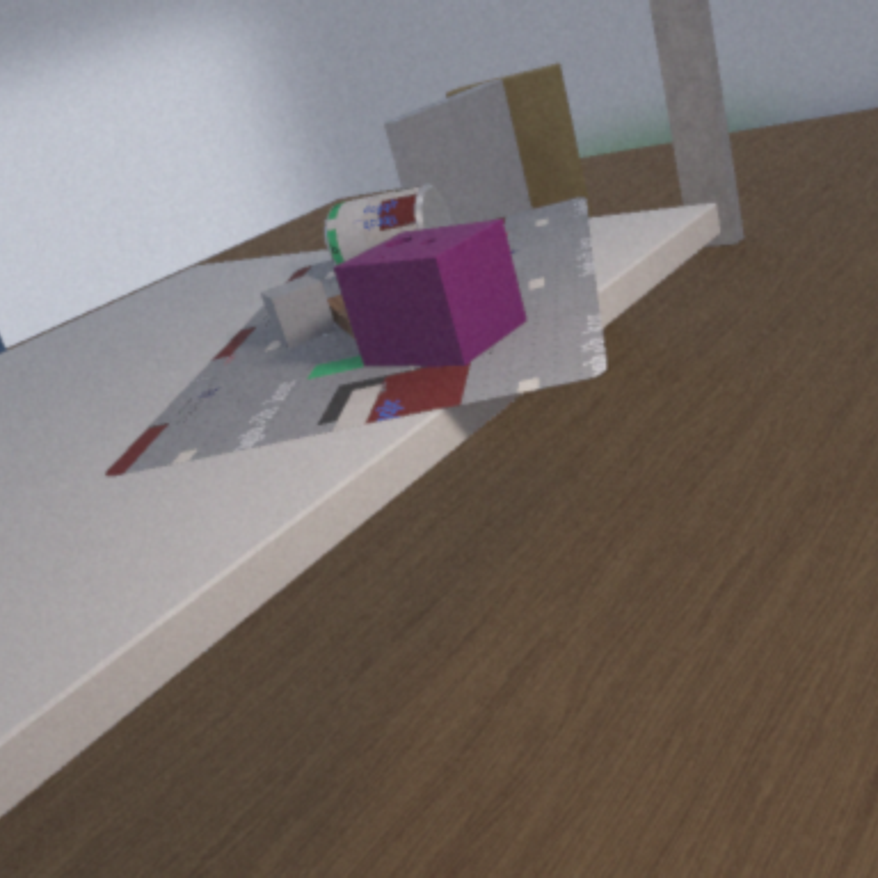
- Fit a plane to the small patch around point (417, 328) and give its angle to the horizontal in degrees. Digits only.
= 90
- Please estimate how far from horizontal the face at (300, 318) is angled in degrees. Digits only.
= 90
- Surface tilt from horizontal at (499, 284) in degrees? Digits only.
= 90
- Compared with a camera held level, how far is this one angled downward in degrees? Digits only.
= 22
